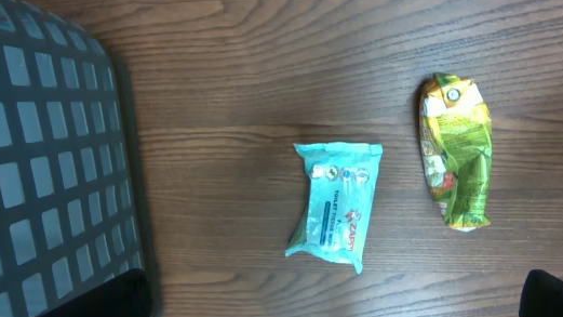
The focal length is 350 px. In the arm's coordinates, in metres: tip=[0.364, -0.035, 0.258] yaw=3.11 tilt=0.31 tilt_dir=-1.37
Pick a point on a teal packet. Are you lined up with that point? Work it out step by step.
Teal packet: at (342, 163)
Where the gripper would land: (347, 160)
Error right in the image: about -0.005 m
Error up in the image: about -0.003 m
Image right, in the arm's axes = (cos(yaw), sin(yaw)) = (cos(3.11), sin(3.11)) = (-1.000, 0.032)
Image up, in the arm's axes = (-sin(yaw), cos(yaw)) = (-0.032, -1.000)
Move = error right * image right + error up * image up = -0.005 * (-1.000, 0.032) + (-0.003) * (-0.032, -1.000) = (0.005, 0.003) m
Goal = tip + move = (0.364, -0.035) + (0.005, 0.003) = (0.369, -0.032) m
Distance to move = sqrt(0.005^2 + 0.003^2) = 0.006 m
Lined up (within 0.02 m)? 0.006 < 0.02, so yes
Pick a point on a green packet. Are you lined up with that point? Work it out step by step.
Green packet: at (454, 111)
Where the gripper would land: (347, 160)
Error right in the image: about 0.089 m
Error up in the image: about 0.048 m
Image right, in the arm's axes = (cos(yaw), sin(yaw)) = (cos(3.11), sin(3.11)) = (-1.000, 0.032)
Image up, in the arm's axes = (-sin(yaw), cos(yaw)) = (-0.032, -1.000)
Move = error right * image right + error up * image up = 0.089 * (-1.000, 0.032) + 0.048 * (-0.032, -1.000) = (-0.091, -0.045) m
Goal = tip + move = (0.364, -0.035) + (-0.091, -0.045) = (0.273, -0.080) m
Distance to move = sqrt((-0.091)^2 + (-0.045)^2) = 0.102 m
Lined up (within 0.02 m)? 0.102 >= 0.02, so no
